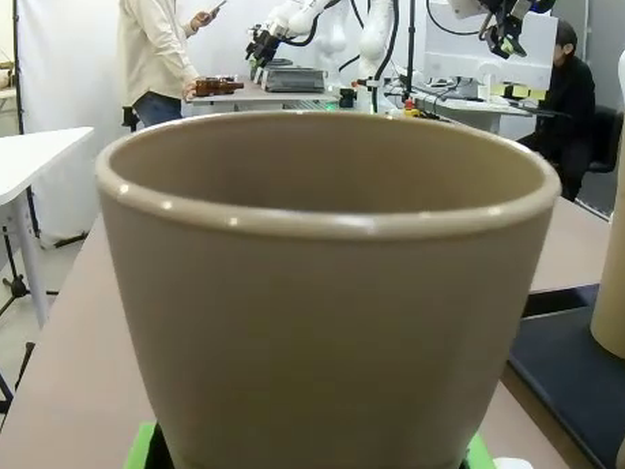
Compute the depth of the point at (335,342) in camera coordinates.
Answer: 0.059m
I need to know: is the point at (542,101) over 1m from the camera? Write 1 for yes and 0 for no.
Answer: 1
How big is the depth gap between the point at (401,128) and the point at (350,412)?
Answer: 0.046m
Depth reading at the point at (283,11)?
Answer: 1.917m
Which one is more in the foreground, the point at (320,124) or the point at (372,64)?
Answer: the point at (320,124)
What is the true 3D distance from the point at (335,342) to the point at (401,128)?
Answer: 0.067m
